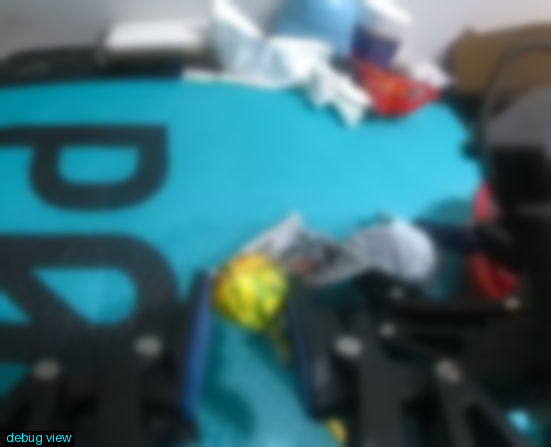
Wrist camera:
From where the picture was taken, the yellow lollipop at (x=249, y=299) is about 4.3 inches away.
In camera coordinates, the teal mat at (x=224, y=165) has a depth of 9.5 inches.
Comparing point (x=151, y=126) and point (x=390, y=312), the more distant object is point (x=151, y=126).
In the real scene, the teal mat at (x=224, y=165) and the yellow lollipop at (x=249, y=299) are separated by 6.0 inches, point to point.
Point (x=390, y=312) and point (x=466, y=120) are 14.7 inches apart.
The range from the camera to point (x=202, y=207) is 8.6 inches.
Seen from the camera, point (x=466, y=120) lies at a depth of 15.9 inches.
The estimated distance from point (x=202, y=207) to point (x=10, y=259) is 5.1 inches.
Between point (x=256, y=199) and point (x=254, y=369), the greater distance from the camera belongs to point (x=256, y=199).
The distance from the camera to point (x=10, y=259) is 6.1 inches.
